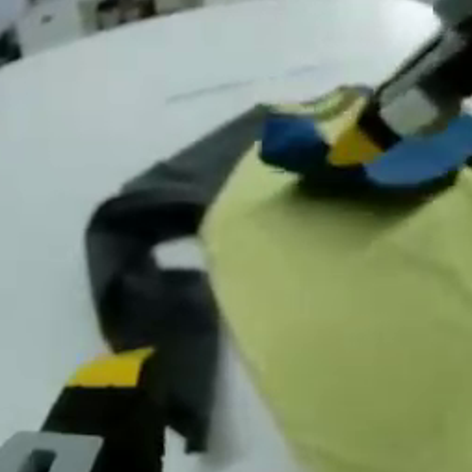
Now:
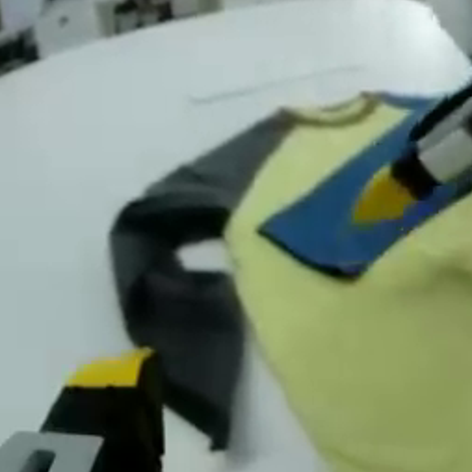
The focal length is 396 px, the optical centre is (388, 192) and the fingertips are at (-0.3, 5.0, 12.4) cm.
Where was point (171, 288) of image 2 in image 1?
[147, 288]
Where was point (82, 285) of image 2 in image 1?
[58, 286]
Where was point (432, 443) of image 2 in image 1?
[412, 443]
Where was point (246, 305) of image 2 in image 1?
[222, 304]
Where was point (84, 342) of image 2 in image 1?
[60, 345]
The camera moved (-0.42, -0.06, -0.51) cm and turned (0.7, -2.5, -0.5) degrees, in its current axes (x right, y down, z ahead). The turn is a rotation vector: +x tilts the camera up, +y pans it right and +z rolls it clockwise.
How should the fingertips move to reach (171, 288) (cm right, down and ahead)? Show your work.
Match in image 1: (147, 288)
Lens distortion: too large to triangulate
Estimated depth: about 22.1 cm
Right of the camera: about -13.9 cm
Down from the camera: about 6.2 cm
Offset = (right, down, depth) - fingertips = (-13.9, 6.2, 22.1) - (-0.3, 5.0, 12.4) = (-13.6, 1.2, 9.7) cm
If I closed now, would that point be between the fingertips? no
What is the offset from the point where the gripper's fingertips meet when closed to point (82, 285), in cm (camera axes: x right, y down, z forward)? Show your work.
Match in image 1: (58, 286)
Lens distortion: too large to triangulate
Estimated depth: about 23.1 cm
Right of the camera: about -23.6 cm
Down from the camera: about 7.2 cm
Offset = (right, down, depth) - fingertips = (-23.6, 7.2, 23.1) - (-0.3, 5.0, 12.4) = (-23.3, 2.2, 10.7) cm
If I closed now, would that point be between the fingertips? no
